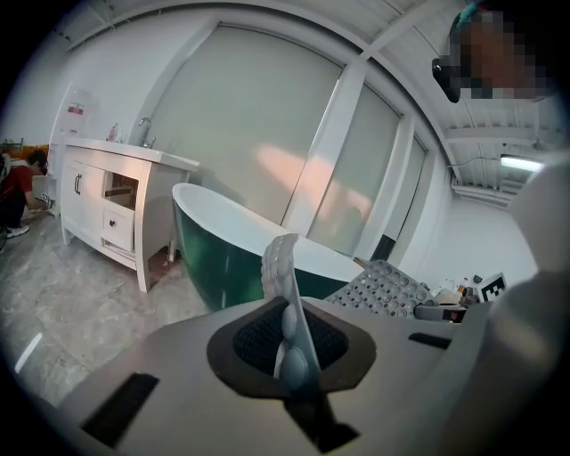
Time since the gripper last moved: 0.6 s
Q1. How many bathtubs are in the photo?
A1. There is one bathtub.

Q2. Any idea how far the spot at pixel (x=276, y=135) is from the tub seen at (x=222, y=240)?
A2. 1087mm

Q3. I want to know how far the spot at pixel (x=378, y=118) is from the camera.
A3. 1148mm

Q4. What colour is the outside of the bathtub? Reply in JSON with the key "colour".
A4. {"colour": "green"}

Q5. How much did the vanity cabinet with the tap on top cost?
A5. The photo can't tell us what the cabinet cost.

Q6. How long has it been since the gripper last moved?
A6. 0.6 s

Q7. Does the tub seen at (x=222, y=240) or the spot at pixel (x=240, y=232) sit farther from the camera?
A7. the spot at pixel (x=240, y=232)

